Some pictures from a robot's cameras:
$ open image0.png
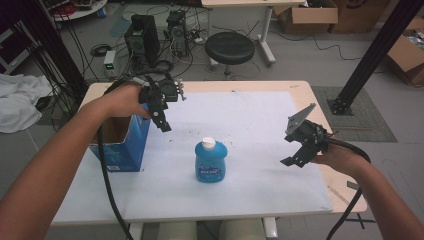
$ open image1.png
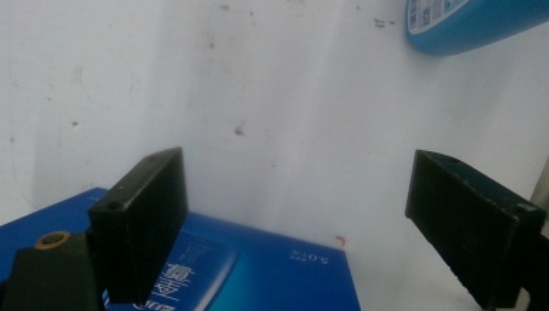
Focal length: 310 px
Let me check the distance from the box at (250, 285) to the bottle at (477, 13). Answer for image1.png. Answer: 0.200 m.
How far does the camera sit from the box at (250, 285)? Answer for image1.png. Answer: 0.203 m.
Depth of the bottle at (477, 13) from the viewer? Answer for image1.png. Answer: 0.154 m.
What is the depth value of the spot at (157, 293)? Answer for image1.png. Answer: 0.178 m.
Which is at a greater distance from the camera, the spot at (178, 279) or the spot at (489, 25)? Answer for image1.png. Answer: The spot at (178, 279).
